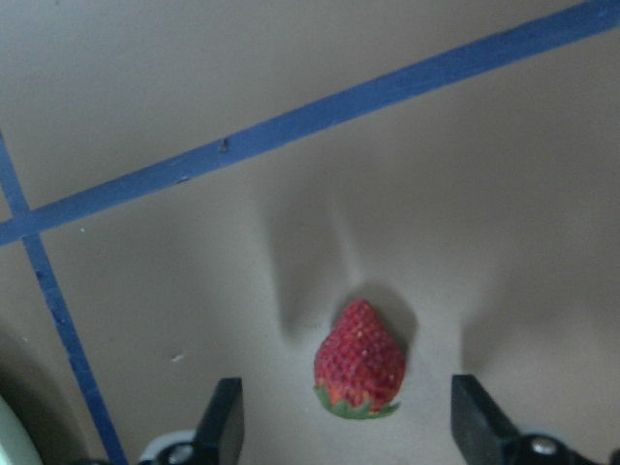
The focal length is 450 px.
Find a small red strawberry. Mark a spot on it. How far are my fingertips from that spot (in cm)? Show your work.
Where the fingertips would meet: pixel (345, 395), depth ≈ 16.0 cm
Small red strawberry: pixel (358, 360), depth ≈ 15.0 cm
Forward = object depth − fingertip depth = 15.0 − 16.0 = -1.0 cm
Right of the fingertips ≈ 0.4 cm
Down from the fingertips ≈ -1.5 cm
Straight-line distance = √(forward² + right² + down²) = √((-1.0)² + 0.4² + (-1.5)²) = 1.8 cm
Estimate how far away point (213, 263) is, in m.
0.176
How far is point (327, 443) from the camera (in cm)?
17.9
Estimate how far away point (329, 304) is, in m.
0.168
